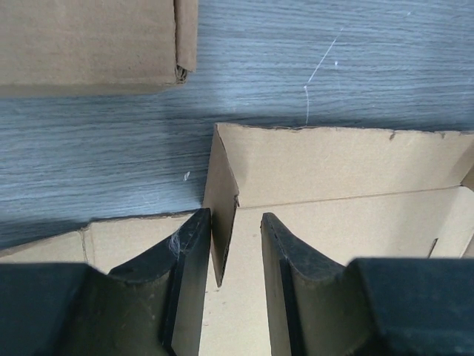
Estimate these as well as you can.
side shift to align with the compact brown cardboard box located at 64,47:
1.6 in left
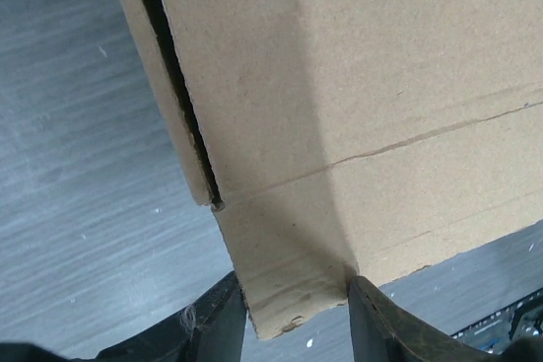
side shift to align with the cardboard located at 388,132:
1.2 in right
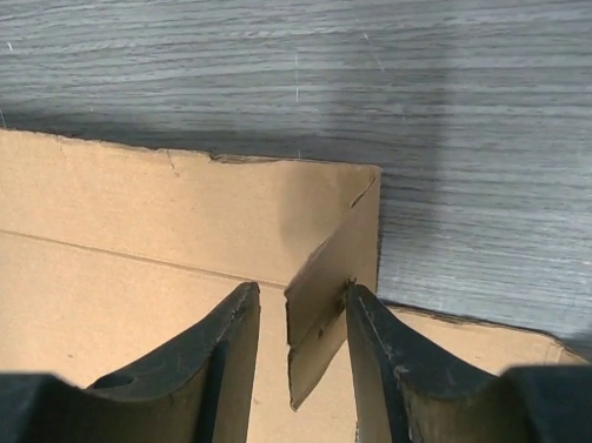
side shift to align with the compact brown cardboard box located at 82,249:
4.1 in left
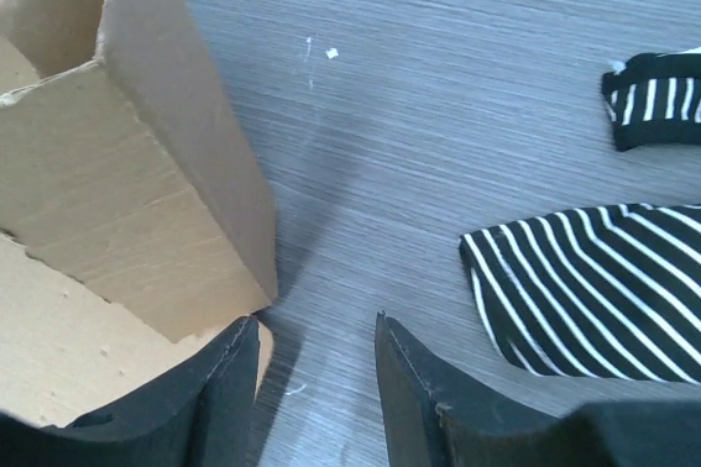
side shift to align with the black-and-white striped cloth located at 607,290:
5.4 in right
